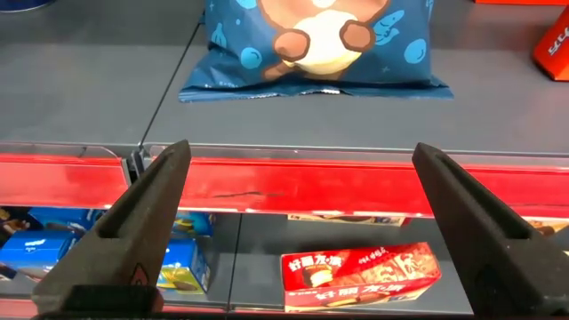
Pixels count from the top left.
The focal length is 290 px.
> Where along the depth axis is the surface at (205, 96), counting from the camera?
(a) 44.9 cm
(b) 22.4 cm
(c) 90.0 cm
(b)
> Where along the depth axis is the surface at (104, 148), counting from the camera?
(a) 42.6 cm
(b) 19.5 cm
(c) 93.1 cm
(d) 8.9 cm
(b)
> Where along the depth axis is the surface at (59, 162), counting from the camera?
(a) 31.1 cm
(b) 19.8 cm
(b)
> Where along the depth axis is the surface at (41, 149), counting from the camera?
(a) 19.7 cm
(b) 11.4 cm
(a)
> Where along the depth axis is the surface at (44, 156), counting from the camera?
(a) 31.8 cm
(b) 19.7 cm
(b)
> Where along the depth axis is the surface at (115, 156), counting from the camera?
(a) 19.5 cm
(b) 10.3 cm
(a)
